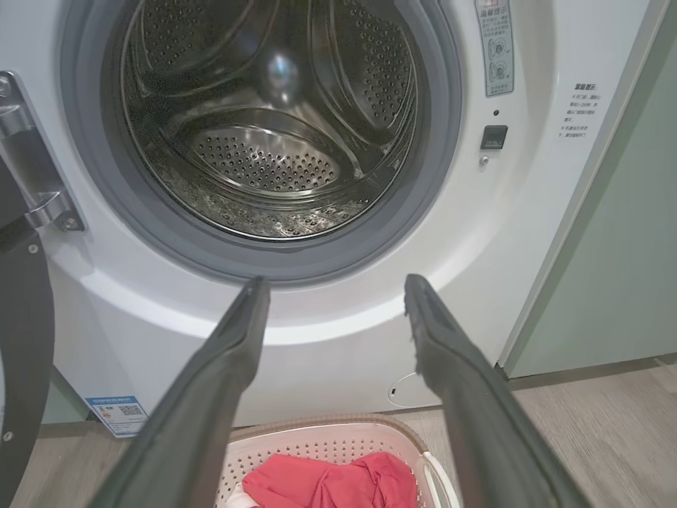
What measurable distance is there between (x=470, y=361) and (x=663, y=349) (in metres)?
0.777

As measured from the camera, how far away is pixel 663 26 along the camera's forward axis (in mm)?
258

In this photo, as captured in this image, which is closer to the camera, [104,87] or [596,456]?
[104,87]

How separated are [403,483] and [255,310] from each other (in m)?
0.457

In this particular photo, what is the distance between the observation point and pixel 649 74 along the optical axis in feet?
0.930

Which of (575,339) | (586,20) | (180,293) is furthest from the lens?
(575,339)

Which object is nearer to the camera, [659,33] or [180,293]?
[659,33]

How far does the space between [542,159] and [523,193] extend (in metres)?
0.037

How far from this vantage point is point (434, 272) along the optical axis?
1.358 feet

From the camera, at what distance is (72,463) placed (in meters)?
0.562

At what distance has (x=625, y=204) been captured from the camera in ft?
1.203

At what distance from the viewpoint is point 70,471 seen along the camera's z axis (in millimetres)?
552

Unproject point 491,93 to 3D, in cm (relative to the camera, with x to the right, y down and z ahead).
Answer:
(13.1, -13.8, 29.1)

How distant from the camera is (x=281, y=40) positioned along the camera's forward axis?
1.862ft

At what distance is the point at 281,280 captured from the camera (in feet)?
1.338

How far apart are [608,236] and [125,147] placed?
0.524 metres

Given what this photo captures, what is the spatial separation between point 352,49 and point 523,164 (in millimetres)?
386

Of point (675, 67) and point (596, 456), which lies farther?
point (596, 456)

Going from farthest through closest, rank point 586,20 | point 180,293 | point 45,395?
point 180,293 > point 45,395 > point 586,20

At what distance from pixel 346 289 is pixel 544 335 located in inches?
12.38

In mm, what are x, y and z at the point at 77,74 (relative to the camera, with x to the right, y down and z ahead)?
(-195, -134, 253)

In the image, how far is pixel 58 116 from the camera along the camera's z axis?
27.1 centimetres

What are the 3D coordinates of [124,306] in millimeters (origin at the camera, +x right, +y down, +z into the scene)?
(-230, 57, 379)
